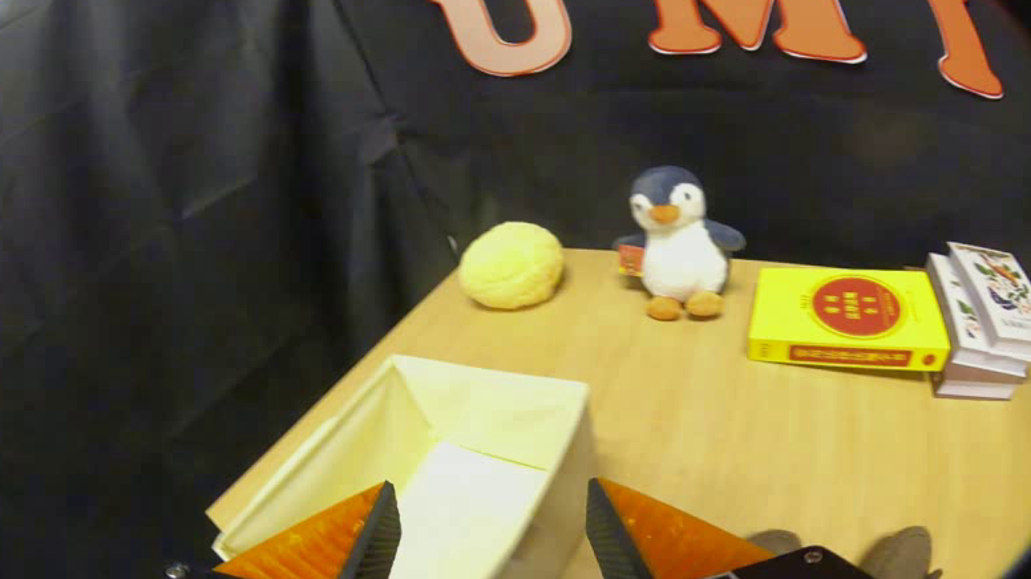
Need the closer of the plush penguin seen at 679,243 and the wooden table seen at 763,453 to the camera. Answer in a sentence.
Looking at the plush penguin seen at 679,243 and the wooden table seen at 763,453, what sits nearer the lens is the wooden table.
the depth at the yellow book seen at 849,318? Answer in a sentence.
Along the camera's viewing axis, the yellow book seen at 849,318 is 39.2 cm out.
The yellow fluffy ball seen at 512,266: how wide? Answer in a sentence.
From the image, the width of the yellow fluffy ball seen at 512,266 is estimated at 16.9 cm.
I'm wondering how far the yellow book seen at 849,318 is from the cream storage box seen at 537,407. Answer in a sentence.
From the cream storage box seen at 537,407 to the yellow book seen at 849,318 it is 41.3 cm.
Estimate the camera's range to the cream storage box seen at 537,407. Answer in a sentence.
Along the camera's viewing axis, the cream storage box seen at 537,407 is 34.6 cm out.
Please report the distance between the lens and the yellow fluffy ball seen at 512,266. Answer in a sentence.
The yellow fluffy ball seen at 512,266 is at a depth of 65.9 cm.
